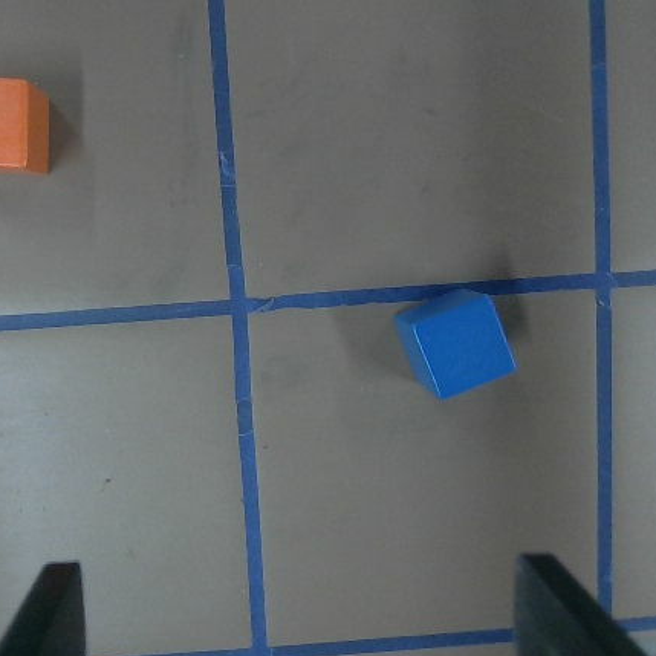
Forward distance along the approach axis, fingertips to the blue block at (454,340)?
A. 501mm
B. 1937mm
C. 985mm
D. 255mm
D.
Check whether the blue block at (454,340) lies right of the TCP.
A. No
B. Yes
B.
